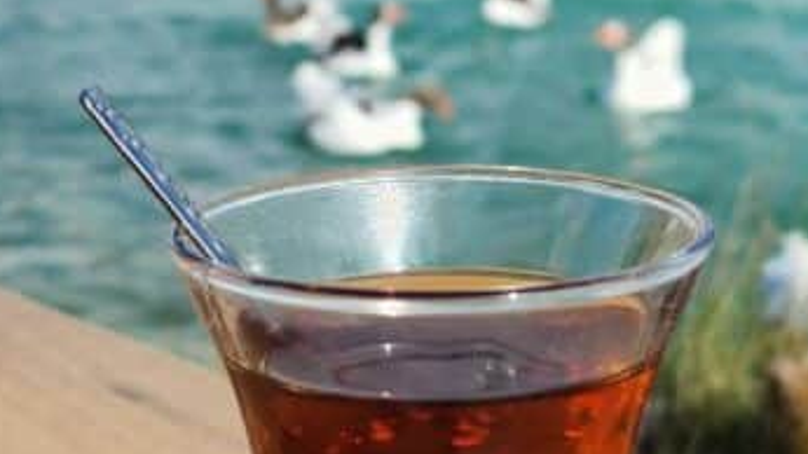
Between the surface at (x=441, y=258) and the tea glass rim near (x=460, y=298), which is at greater depth?
It would be the surface at (x=441, y=258).
How far is the surface at (x=626, y=237) from me, looking through this camera? Roughly is fine.
Around 338mm.
How far does the surface at (x=532, y=345) lie from the point of view of this shot? Roughly is fine.
Around 306mm.
Guess how far the surface at (x=317, y=340) is from the lens. Roughly is fine.
The surface at (x=317, y=340) sits about 308mm away.
Calculate the distance from the surface at (x=626, y=237) to the tea glass rim near (x=460, y=298). Roughly is fine.
About 45mm, straight-line.
